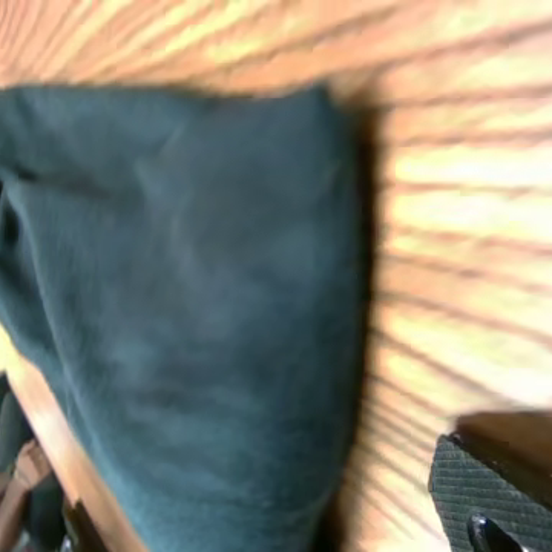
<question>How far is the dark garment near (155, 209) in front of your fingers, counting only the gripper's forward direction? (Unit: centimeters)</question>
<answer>It's 5 cm.</answer>
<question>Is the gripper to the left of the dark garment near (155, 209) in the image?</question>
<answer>No</answer>
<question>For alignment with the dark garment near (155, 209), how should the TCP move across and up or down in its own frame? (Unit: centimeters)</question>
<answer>Move the gripper 1 cm to the left and 3 cm up.</answer>
